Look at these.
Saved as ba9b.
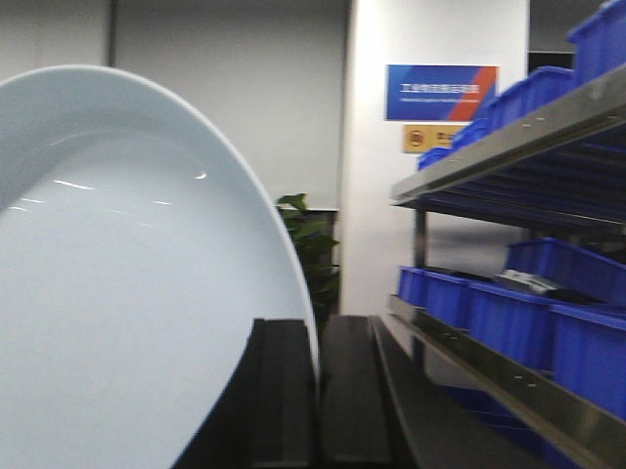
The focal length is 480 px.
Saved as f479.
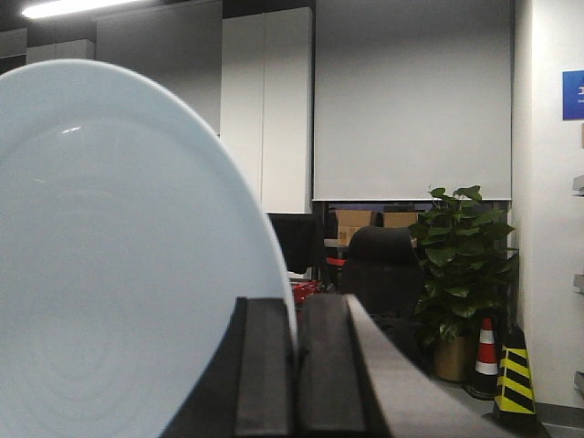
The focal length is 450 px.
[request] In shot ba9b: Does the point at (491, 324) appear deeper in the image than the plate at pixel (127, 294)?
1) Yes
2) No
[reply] 1) Yes
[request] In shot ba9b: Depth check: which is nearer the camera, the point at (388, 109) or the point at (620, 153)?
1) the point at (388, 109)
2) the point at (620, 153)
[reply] 2) the point at (620, 153)
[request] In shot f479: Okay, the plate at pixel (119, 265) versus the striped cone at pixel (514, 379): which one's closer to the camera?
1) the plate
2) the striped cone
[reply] 1) the plate
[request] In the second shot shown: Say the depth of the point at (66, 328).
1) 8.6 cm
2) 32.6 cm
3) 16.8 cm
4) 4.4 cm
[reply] 3) 16.8 cm
